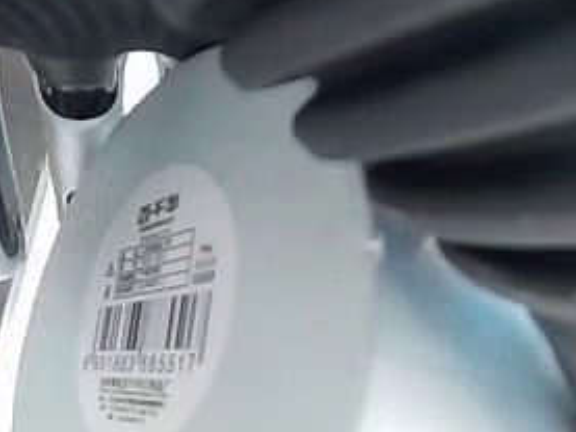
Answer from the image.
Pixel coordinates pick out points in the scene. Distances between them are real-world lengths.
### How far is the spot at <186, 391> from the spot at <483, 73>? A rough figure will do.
approx. 5cm

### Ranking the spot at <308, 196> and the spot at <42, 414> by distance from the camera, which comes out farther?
the spot at <42, 414>

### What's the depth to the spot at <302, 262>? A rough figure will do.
approx. 7cm

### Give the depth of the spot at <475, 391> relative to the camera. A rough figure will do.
approx. 7cm

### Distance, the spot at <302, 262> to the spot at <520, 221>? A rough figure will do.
approx. 2cm

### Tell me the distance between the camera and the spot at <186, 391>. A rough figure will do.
approx. 8cm

